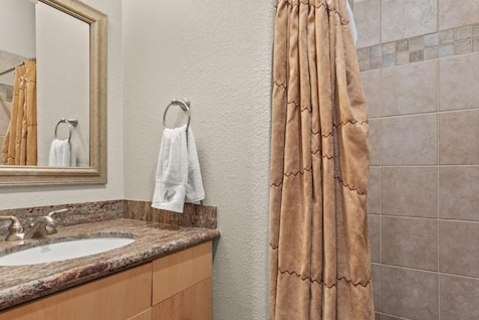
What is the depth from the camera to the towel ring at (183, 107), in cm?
133.2
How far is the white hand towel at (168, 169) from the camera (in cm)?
125.1
